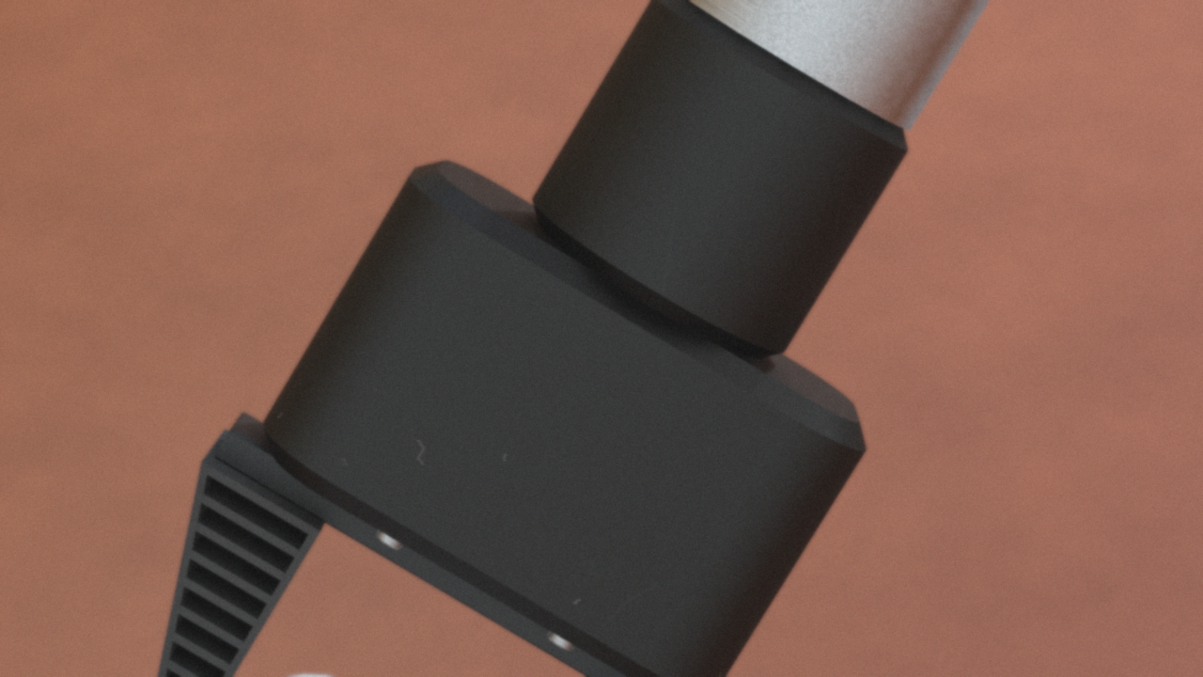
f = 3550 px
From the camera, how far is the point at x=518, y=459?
0.596 meters
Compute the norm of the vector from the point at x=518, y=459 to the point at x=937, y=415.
0.573 meters
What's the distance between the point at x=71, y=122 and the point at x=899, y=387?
0.332 meters
